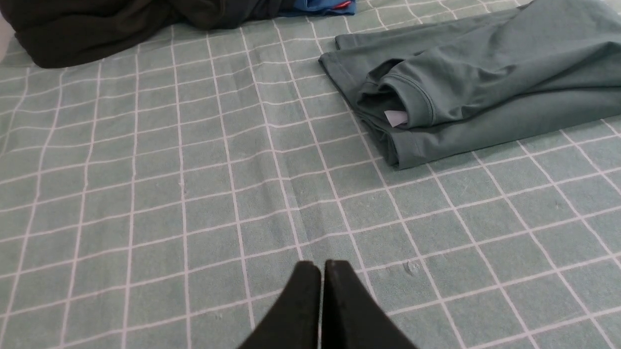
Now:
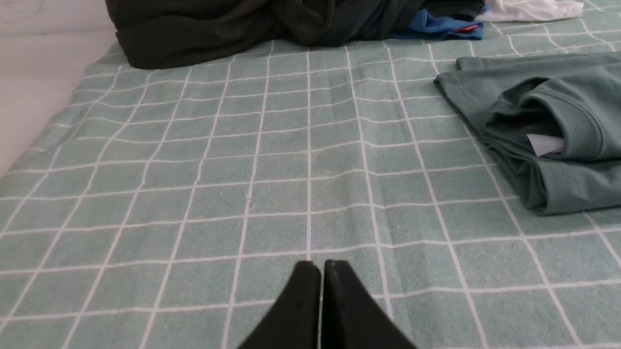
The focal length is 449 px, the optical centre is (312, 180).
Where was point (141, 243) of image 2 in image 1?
[101, 236]
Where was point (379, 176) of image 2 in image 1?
[283, 153]
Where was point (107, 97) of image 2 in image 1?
[25, 103]
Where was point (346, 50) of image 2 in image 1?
[241, 32]
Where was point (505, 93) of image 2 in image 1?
[370, 73]
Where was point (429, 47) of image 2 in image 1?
[312, 25]
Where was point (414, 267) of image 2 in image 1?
[314, 222]
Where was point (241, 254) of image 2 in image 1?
[186, 232]
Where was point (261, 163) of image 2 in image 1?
[186, 153]
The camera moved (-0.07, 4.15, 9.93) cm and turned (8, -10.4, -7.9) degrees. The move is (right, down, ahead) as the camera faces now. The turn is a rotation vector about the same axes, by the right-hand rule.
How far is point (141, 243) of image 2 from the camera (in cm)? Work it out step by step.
Same point in image 1: (101, 236)
Lens distortion: small
Corrected for the turn = (101, 236) rotated by (-8, 10.4, 7.9) degrees = (181, 272)
Parallax in x = 181 - 141 = 40 px
Pixels from centre = 181 - 312 = -131 px
Depth = (focal length × move right - pixels from centre × move ahead) / parallax = (449 × (-0.07) - (-131) × 9.93) / 40 = (-31.43 - (-1300.83)) / 40 = 1269.4 / 40 = 31.7 cm
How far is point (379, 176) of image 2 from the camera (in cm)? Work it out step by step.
Same point in image 1: (283, 153)
Lens distortion: small
Corrected for the turn = (283, 153) rotated by (-8, 10.4, 7.9) degrees = (364, 218)
Parallax in y = 218 - 176 = 42 px
Pixels from centre = 218 - 180 = 38 px
Depth = (focal length × move down - pixels from centre × move ahead) / parallax = (449 × 4.15 - 38 × 9.93) / 42 = (1863.35 - 377.34) / 42 = 1486.01 / 42 = 35.4 cm
